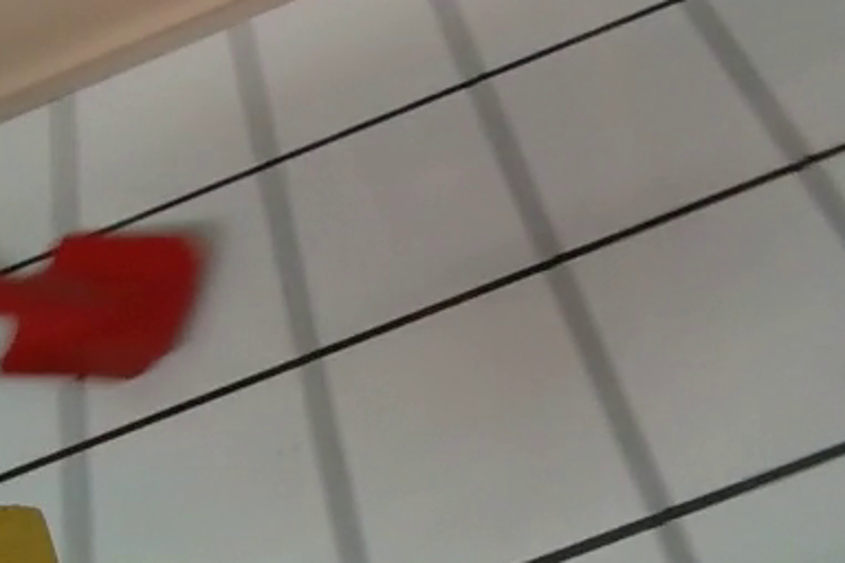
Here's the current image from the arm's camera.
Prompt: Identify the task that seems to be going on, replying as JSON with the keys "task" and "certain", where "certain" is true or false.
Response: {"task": "possibly moving or reaching for a red object", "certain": false}

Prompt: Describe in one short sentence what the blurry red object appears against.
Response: The red object appears against a pale surface crossed by black and grey lines.

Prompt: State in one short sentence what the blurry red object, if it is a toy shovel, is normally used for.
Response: A toy shovel is normally used for digging and scooping sand or similar material.

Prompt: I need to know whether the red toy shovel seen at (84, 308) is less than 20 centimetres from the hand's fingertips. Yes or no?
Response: No.

